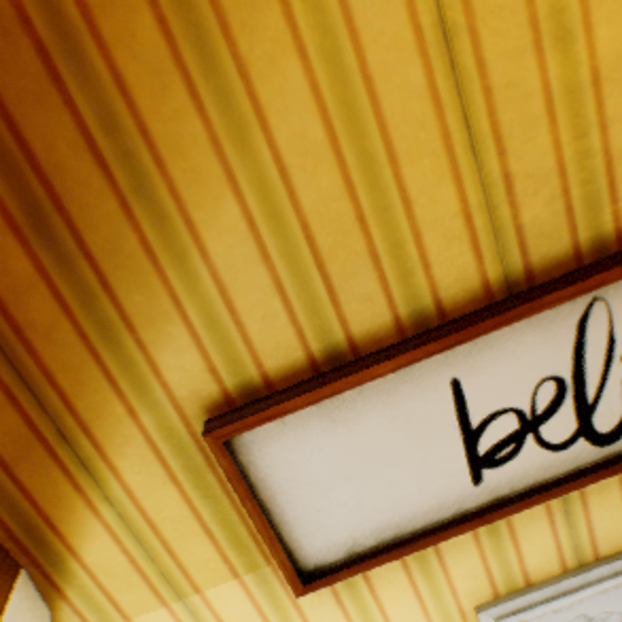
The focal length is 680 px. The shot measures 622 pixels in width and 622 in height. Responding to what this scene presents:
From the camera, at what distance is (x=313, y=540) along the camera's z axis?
127cm

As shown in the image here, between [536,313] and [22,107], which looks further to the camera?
[536,313]

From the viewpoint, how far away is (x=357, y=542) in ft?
4.21

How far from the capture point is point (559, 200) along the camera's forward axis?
1.13 meters

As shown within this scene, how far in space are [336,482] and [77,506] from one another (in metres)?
0.48

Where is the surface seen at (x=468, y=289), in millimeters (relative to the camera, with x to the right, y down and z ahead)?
(269, -28, 1168)

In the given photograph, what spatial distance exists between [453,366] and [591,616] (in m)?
0.78

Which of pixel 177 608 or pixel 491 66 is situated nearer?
pixel 491 66

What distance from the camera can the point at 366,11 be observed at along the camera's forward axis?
1025 millimetres

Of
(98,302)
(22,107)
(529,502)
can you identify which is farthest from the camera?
(529,502)

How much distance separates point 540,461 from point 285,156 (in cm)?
73

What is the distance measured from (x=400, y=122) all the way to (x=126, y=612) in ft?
3.47

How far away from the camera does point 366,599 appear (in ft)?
4.51

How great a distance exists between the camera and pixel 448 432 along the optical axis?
1221 mm

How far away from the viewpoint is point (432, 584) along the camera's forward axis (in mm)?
1378

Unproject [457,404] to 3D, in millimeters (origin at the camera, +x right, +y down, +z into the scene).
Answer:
(266, 173, 1203)

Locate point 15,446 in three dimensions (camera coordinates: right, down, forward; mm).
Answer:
(-510, 243, 1184)

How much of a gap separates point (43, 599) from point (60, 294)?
0.64 m

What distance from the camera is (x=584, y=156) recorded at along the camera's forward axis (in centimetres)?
111

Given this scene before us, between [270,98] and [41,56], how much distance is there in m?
0.30

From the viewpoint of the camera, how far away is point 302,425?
1.19m

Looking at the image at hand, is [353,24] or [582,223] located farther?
[582,223]

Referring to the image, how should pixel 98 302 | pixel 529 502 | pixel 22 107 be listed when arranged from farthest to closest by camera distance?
1. pixel 529 502
2. pixel 98 302
3. pixel 22 107
